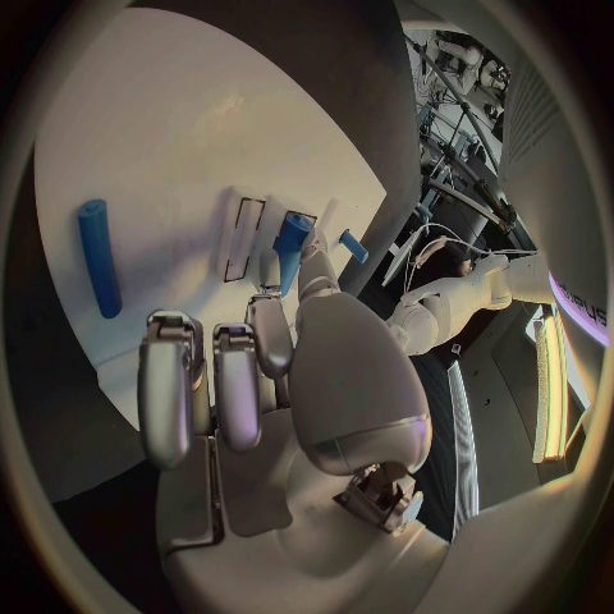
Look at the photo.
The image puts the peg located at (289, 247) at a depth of 12.4 cm.
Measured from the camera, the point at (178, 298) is 10.7 cm away.
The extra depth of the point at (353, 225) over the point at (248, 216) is 14.5 cm.
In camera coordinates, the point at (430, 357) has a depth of 205.0 cm.
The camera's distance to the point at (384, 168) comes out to 20.8 cm.
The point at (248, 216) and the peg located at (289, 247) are 3.6 cm apart.
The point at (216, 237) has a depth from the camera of 10.4 cm.
